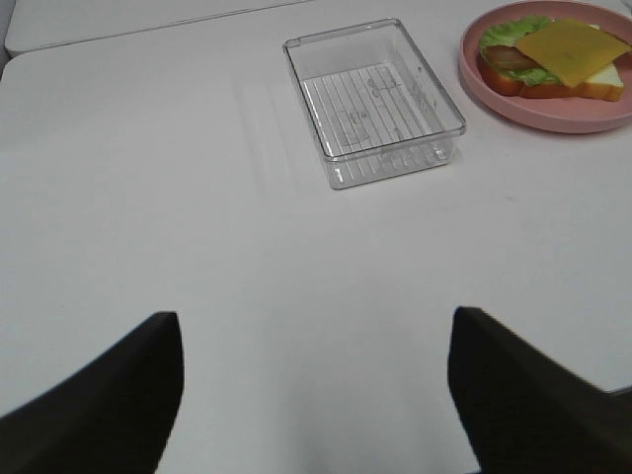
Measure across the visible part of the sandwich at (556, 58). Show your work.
True size: about 13.9 cm
Opposite edges: (479, 50), (614, 65)
Size in the image = sqrt((614 - 479)^2 + (65 - 50)^2) = 136 px
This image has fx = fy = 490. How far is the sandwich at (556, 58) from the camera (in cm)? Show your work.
Depth = focal length * true size / size in the image = 490 * 13.9 / 136 = 50.1 cm
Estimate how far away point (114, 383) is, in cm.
8.4
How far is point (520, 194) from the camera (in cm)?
44.8
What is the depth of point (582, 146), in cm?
47.8
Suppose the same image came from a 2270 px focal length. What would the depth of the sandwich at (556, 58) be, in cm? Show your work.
Depth = focal length * true size / size in the image = 2270 * 13.9 / 136 = 232.0 cm
